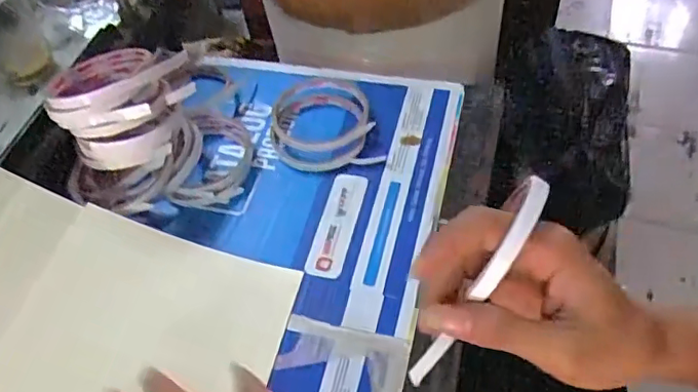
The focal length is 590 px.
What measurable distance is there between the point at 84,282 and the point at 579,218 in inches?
26.46

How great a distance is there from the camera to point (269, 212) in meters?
0.495

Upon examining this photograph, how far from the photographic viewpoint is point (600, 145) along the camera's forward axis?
0.845 m

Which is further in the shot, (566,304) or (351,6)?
(351,6)

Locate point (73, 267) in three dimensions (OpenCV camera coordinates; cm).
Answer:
(-20.6, 5.3, 43.8)

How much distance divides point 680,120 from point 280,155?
4.605ft

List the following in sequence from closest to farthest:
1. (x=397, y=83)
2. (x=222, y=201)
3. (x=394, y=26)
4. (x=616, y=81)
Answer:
1. (x=222, y=201)
2. (x=397, y=83)
3. (x=394, y=26)
4. (x=616, y=81)

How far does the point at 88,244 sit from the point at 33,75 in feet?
0.804

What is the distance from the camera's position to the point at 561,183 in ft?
2.779

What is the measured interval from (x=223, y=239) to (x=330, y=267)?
127 mm

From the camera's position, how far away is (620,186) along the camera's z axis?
33.05 inches

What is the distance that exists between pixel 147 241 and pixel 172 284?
0.123 ft

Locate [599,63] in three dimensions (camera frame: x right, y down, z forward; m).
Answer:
(0.377, -0.199, 0.881)

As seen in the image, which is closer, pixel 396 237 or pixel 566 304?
pixel 566 304

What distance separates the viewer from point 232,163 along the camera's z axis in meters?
0.492

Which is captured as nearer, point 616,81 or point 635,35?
point 616,81

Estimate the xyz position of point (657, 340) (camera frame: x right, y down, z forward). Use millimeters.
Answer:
(146, 68, 277)

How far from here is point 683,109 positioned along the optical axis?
156.6 centimetres

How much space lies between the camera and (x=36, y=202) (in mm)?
422

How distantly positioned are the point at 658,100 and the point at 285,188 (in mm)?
1413

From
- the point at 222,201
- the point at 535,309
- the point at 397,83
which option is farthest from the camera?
the point at 397,83

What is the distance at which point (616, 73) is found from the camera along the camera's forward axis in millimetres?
890

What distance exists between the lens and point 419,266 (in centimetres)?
29.1
